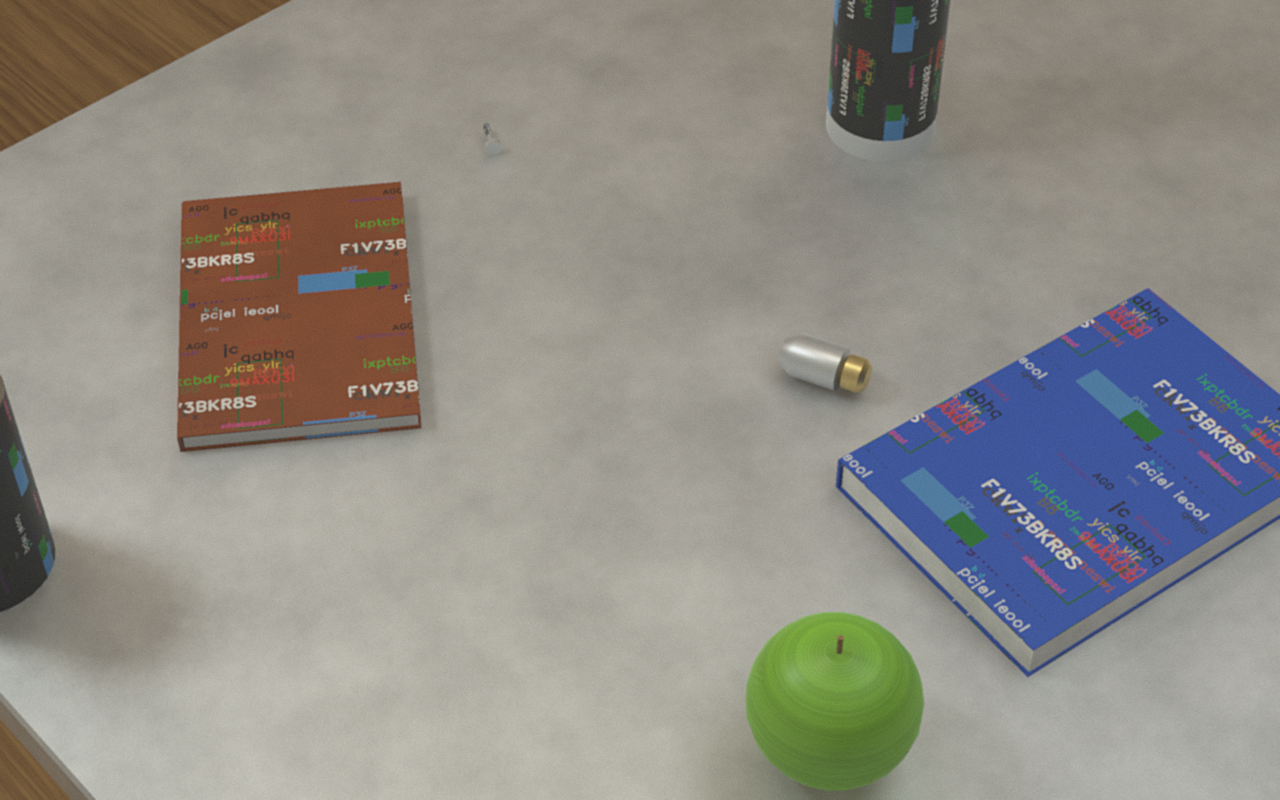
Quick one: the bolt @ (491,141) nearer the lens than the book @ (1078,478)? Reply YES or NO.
NO.

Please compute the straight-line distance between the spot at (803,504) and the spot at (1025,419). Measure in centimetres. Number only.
11.7

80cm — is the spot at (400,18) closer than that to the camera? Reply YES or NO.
NO.

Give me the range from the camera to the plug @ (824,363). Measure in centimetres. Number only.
111.1

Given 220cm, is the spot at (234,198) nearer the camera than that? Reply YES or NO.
YES.

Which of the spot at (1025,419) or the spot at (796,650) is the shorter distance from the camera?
spot at (796,650)

